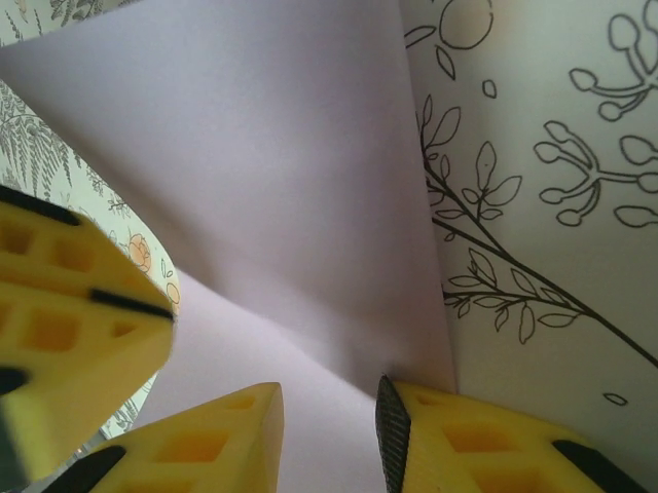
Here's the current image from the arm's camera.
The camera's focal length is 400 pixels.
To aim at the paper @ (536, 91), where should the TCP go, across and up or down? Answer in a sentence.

Shift it 30 millimeters to the right and 67 millimeters up.

